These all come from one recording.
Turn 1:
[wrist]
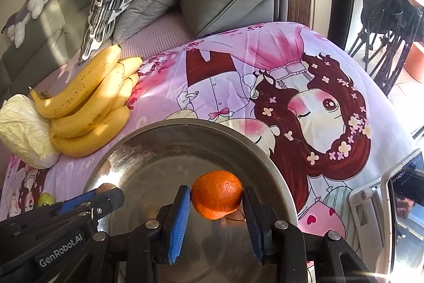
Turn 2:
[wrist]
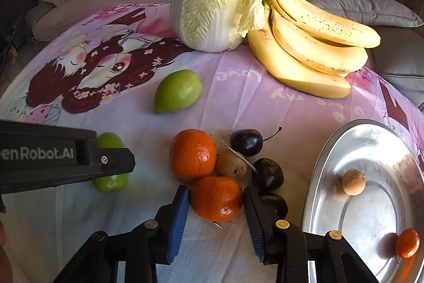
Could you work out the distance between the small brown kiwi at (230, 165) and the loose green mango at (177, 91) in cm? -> 8.4 cm
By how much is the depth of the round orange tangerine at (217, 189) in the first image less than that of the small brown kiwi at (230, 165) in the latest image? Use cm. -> 2.1 cm
